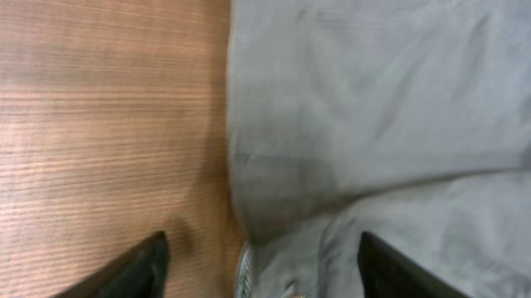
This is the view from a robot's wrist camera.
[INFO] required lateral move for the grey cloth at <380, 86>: Right
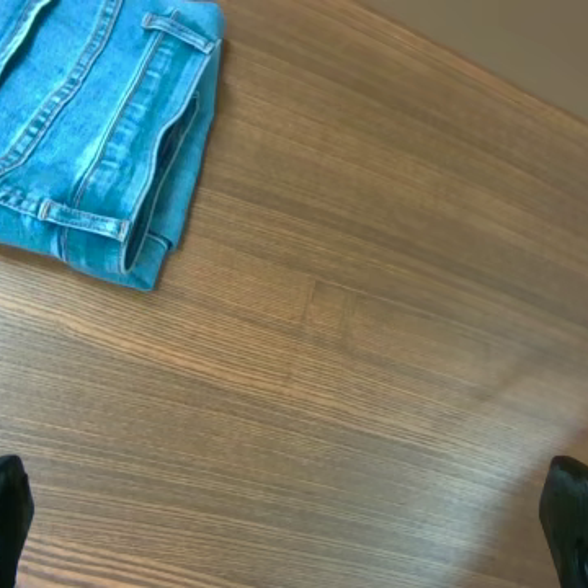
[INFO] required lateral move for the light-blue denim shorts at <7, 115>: Left
